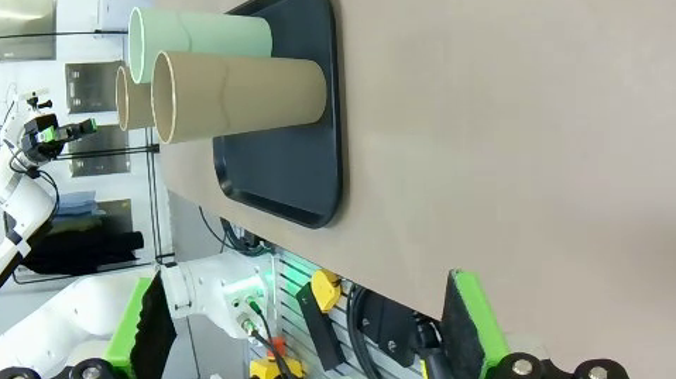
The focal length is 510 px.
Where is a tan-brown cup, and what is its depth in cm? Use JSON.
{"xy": [206, 95], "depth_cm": 43.4}
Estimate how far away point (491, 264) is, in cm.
33.7
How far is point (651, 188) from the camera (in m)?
0.23
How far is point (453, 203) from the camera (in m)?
0.37
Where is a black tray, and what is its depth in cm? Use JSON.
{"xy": [282, 172], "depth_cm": 59.8}
